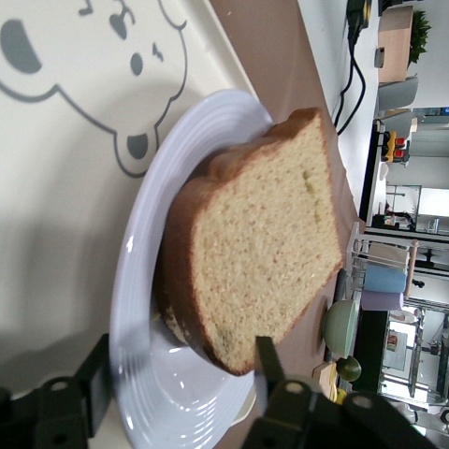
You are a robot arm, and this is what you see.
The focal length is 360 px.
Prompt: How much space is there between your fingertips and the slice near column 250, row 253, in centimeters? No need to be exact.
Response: Estimated at 6 cm.

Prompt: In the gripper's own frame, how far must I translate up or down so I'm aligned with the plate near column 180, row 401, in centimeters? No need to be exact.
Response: Move the gripper 3 cm down.

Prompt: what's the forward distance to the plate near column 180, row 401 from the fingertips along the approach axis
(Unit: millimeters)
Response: Looks like 26 mm.

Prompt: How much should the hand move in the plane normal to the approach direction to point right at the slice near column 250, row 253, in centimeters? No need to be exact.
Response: It's 3 cm right and 5 cm up in the gripper's frame.

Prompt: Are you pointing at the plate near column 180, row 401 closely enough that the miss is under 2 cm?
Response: No

